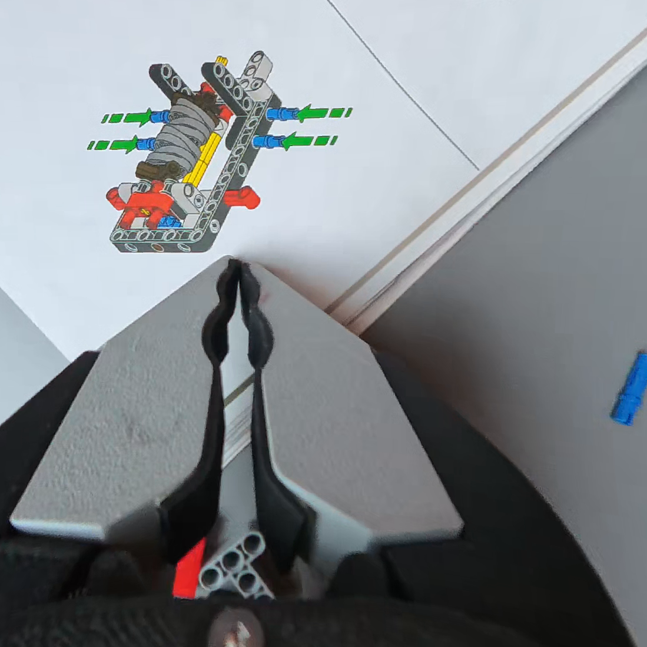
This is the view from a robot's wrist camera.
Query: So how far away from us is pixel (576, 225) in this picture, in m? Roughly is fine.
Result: 0.18 m
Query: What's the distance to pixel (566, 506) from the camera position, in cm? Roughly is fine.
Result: 17 cm
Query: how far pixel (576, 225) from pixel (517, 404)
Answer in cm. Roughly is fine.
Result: 6 cm
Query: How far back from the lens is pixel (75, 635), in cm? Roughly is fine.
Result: 5 cm
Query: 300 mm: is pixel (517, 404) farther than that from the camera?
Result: No
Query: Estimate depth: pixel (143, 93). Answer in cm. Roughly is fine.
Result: 14 cm
